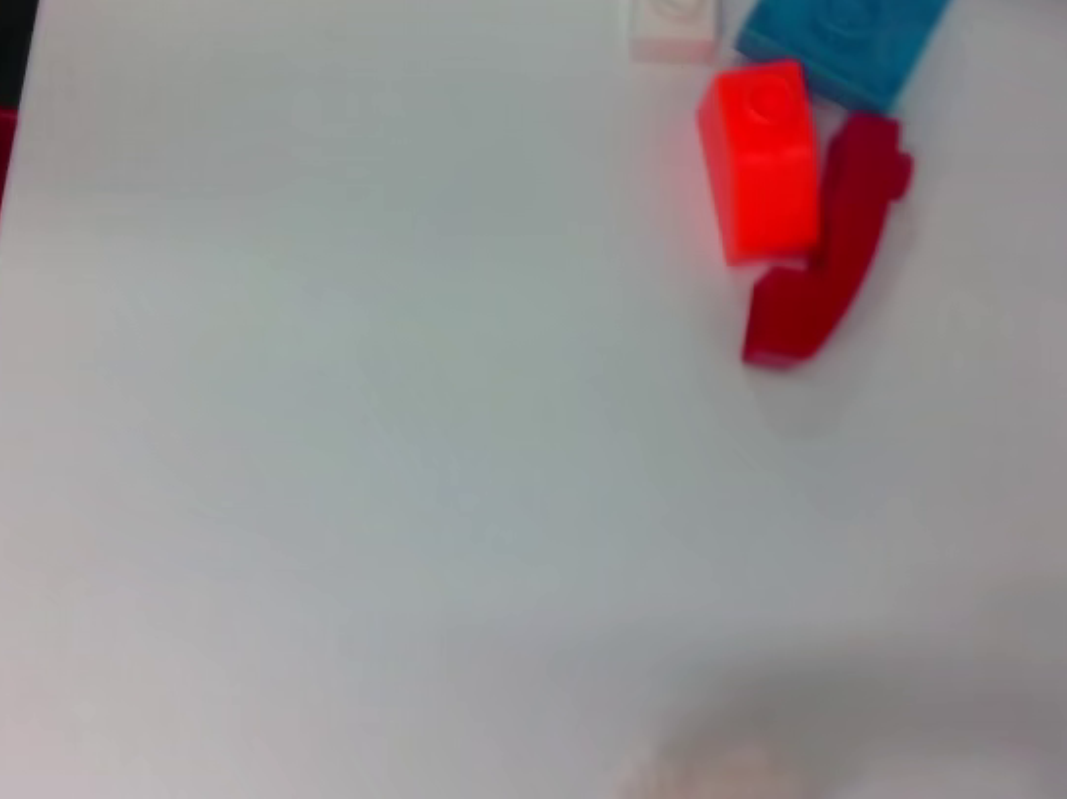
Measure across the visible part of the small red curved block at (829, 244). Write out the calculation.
Actual size: about 5.0 cm
Edge pixels: (766, 364), (895, 123)
Size in the image = sqrt((895 - 766)^2 + (364 - 123)^2) = 273 px
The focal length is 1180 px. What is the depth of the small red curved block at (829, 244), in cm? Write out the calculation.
Depth = focal length * actual size / size in the image = 1180 * 5.0 / 273 = 21.6 cm
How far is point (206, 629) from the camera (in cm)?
21.4
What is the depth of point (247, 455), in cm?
22.1
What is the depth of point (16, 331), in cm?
22.4
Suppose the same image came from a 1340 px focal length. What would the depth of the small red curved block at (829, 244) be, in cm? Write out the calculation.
Depth = focal length * actual size / size in the image = 1340 * 5.0 / 273 = 24.5 cm
